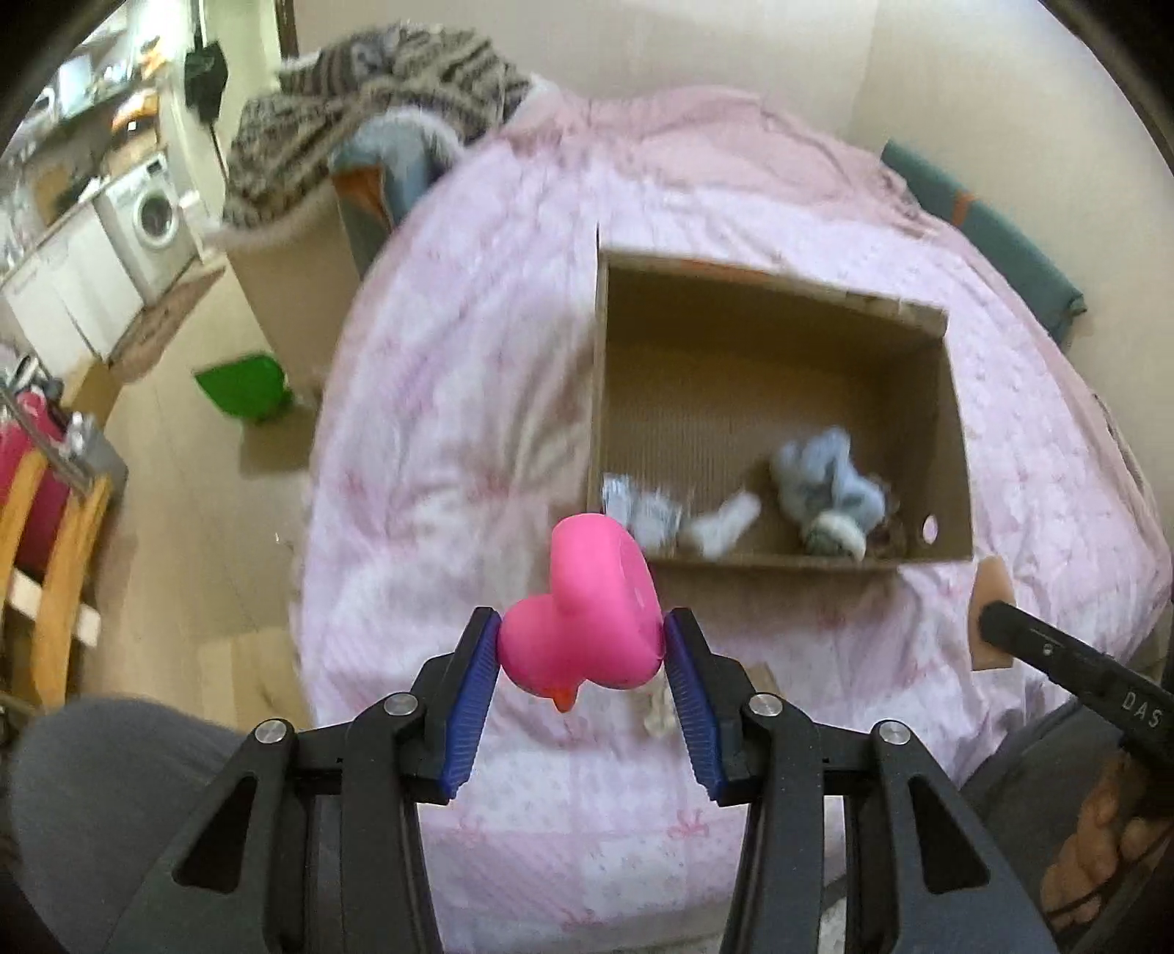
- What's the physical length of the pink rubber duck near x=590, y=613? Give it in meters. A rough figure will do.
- 0.05 meters.
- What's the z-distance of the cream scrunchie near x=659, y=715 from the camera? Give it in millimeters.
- It's about 249 millimeters away.
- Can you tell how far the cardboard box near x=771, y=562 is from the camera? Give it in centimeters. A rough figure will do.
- Roughly 23 centimeters.
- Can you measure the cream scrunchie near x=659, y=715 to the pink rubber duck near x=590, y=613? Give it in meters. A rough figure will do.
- It comes to 0.19 meters.
